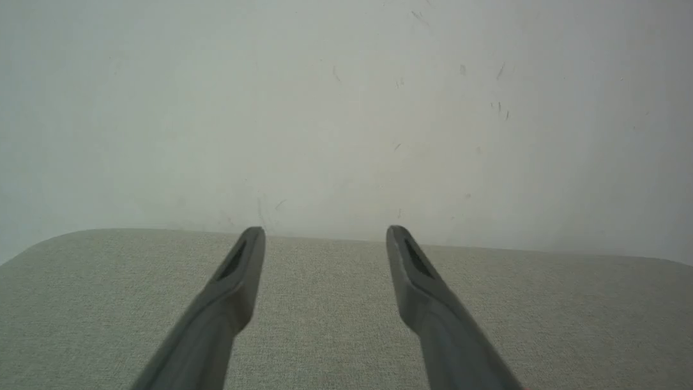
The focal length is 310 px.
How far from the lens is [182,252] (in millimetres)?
394

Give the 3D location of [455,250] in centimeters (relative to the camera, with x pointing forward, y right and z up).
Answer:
(44.8, 15.2, -7.8)

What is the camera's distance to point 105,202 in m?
0.56

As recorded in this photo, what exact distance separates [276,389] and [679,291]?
1.667 ft

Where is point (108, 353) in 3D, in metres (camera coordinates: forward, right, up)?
(0.243, -0.192, -0.128)

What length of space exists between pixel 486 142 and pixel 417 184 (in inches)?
5.49

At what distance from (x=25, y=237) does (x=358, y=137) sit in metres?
0.69

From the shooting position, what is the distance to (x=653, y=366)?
10.98 inches

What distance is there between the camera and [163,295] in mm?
313

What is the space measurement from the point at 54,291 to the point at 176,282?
0.12m

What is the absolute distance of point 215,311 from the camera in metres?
0.07

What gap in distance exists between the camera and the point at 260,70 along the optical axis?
1.587ft

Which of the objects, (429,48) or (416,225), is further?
(416,225)

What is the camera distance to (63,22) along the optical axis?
1.425 feet

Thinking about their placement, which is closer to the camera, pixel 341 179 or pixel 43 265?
pixel 43 265

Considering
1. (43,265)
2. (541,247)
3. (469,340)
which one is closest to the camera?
(469,340)

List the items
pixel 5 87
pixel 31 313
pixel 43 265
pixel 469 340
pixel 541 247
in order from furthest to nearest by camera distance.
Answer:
pixel 541 247, pixel 5 87, pixel 43 265, pixel 31 313, pixel 469 340

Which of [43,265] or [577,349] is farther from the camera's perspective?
[43,265]

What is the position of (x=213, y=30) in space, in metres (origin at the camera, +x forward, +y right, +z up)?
(0.455, -0.199, 0.246)

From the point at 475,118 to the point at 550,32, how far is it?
0.17 metres

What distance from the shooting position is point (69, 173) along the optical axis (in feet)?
1.75

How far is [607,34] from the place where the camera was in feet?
1.61

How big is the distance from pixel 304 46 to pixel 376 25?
0.11m
